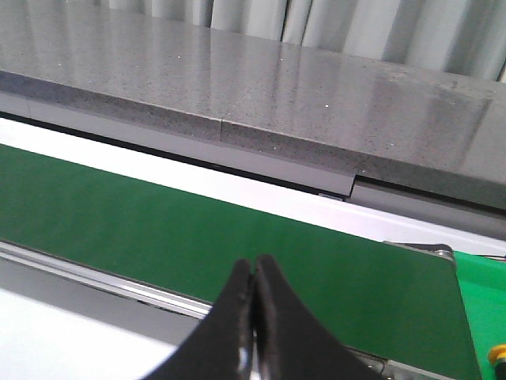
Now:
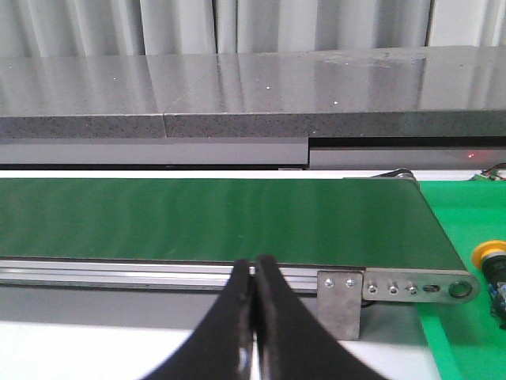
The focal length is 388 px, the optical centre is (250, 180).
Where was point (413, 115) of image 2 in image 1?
[467, 180]
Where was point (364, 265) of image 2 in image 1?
[385, 356]
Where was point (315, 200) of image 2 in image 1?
[352, 263]
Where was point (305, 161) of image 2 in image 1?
[347, 193]
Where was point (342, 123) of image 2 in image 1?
[393, 170]
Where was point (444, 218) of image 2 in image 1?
[471, 295]
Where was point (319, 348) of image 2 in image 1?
on the gripper
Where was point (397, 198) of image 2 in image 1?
[431, 280]
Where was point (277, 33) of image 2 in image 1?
[347, 33]
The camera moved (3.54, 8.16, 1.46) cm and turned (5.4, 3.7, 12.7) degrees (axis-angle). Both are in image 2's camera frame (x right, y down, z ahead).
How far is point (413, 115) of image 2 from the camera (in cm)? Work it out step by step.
Match in image 1: (467, 180)
Lens distortion: small
With the camera's turn undone = (467, 180) rotated by (-5.4, -3.7, -12.7) degrees = (434, 172)
Parallax in y = 172 - 115 = 57 px
Pixels from centre = 172 - 180 = -8 px
Depth = (focal length * move down - pixels from centre * move ahead) / parallax = (388 * 8.16 - (-8) * 1.46) / 57 = (3166.08 - (-11.68)) / 57 = 3177.76 / 57 = 55.8 cm
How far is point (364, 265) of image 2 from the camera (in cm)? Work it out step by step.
Match in image 1: (385, 356)
Lens distortion: small
With the camera's turn undone = (385, 356) rotated by (-5.4, -3.7, -12.7) degrees = (403, 364)
Parallax in y = 364 - 265 = 99 px
Pixels from centre = 364 - 180 = 184 px
Depth = (focal length * move down - pixels from centre * move ahead) / parallax = (388 * 8.16 - 184 * 1.46) / 99 = (3166.08 - 268.64) / 99 = 2897.44 / 99 = 29.3 cm
